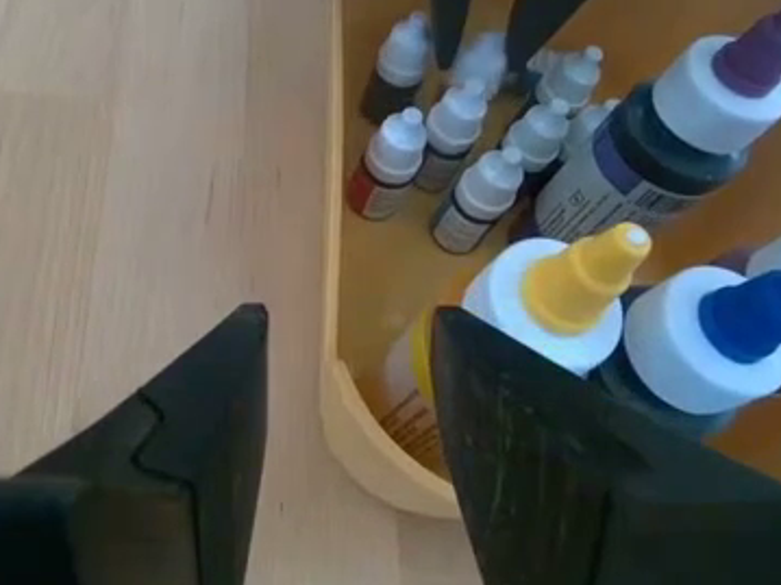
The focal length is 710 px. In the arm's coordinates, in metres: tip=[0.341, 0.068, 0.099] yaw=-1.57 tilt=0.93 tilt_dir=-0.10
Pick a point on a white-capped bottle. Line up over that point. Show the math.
White-capped bottle: pixel (460, 111)
Going straight down, the gripper lands at: (274, 499)
Error right in the picture ≈ 0.052 m
Error up in the picture ≈ 0.110 m
Picture right, in the arm's axes = (cos(yaw), sin(yaw)) = (cos(-1.57), sin(-1.57)) = (0.001, -1.000)
Picture up, in the arm's axes = (-sin(yaw), cos(yaw)) = (1.000, 0.001)
Move = error right * picture right + error up * picture up = 0.052 * (0.001, -1.000) + 0.110 * (1.000, 0.001) = (0.110, -0.052) m
Goal = tip + move = (0.341, 0.068) + (0.110, -0.052) = (0.451, 0.016) m
Distance to move = sqrt(0.110^2 + (-0.052)^2) = 0.122 m
Lined up before the move (within 0.02 m)? 0.122 >= 0.02, so no
